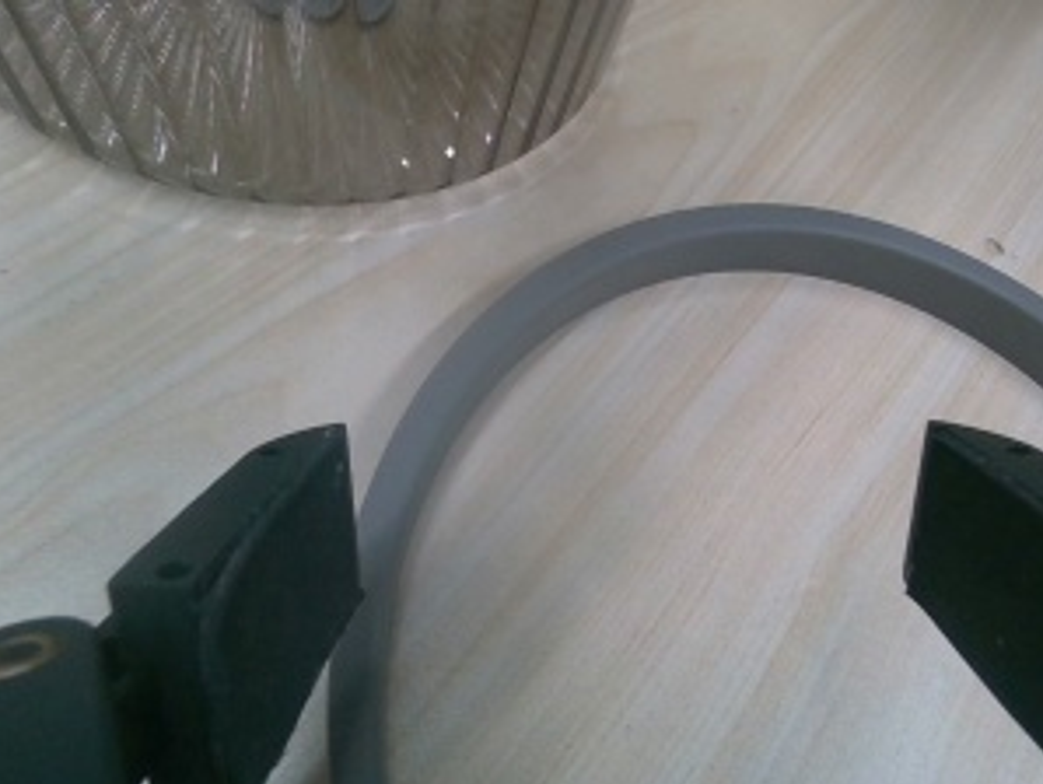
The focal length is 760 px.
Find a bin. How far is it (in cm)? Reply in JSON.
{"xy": [292, 89], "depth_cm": 13.5}
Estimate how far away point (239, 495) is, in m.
0.08
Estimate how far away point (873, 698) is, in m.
0.15
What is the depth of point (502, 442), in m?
0.15
